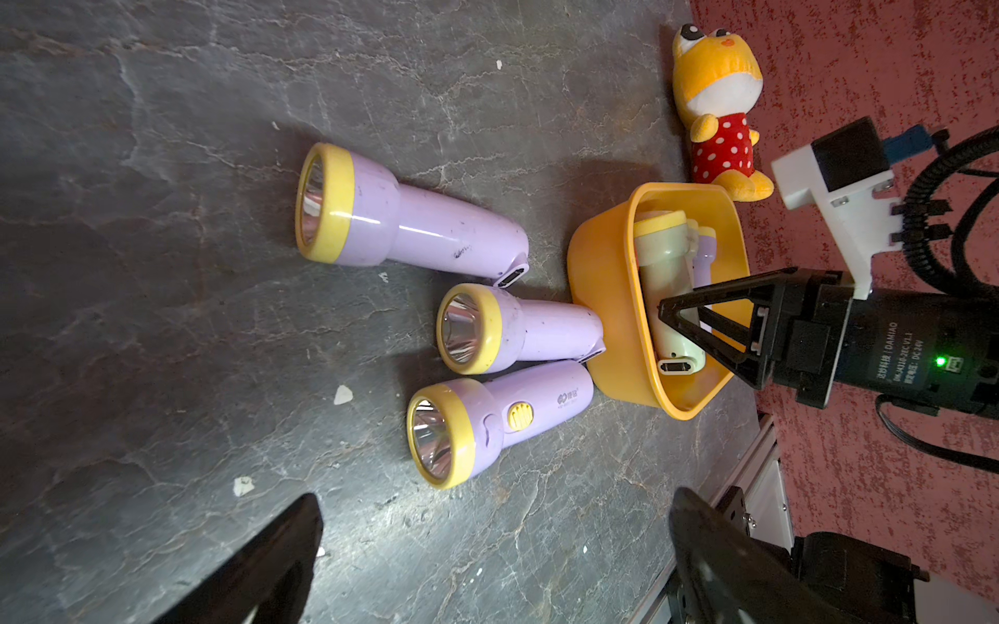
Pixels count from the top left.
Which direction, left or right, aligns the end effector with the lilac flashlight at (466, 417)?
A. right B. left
B.
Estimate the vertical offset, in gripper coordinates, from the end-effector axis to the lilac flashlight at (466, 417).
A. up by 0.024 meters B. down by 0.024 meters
B.
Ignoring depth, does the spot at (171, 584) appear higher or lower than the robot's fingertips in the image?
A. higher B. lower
B.
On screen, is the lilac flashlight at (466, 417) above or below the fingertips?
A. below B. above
B.
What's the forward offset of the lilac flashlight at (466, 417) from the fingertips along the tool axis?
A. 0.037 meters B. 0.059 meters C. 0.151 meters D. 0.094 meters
B.
